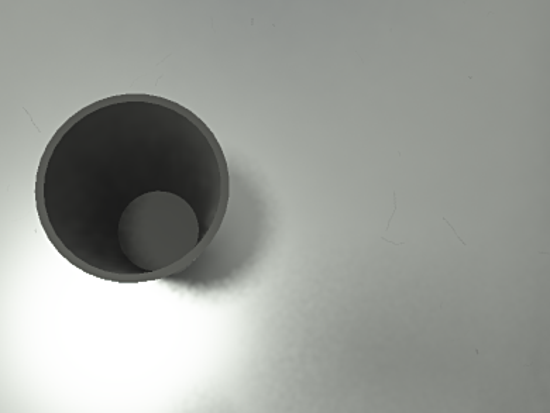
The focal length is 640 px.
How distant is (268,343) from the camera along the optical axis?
327 mm

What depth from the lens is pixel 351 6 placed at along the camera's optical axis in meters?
0.366

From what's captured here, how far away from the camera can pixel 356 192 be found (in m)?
0.346

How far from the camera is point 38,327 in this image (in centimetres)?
31.8

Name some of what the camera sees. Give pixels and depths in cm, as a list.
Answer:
- cup (131, 188): 31.4 cm

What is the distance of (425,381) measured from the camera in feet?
1.088

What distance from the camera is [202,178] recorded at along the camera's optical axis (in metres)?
0.268

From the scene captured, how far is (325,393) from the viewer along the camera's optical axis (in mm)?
326

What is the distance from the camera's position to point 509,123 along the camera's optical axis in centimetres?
36.1

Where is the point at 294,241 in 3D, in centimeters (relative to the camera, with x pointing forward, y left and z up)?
(33.8, -0.9, -1.8)
